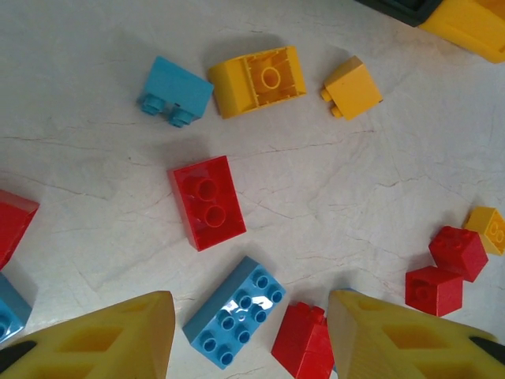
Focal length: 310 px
Query: The yellow brick at x=351, y=88 is fixed in place; which horizontal direction should the blue brick at x=223, y=325 be shifted to reach it?
Result: Right
Query: Relative to the small red lego at x=202, y=185, is the yellow brick at x=351, y=88 on the left or the right in the image?
Result: Right
Query: Sideways direction to move the gripper away from the black open-topped plastic bin at x=413, y=12?
Result: Left
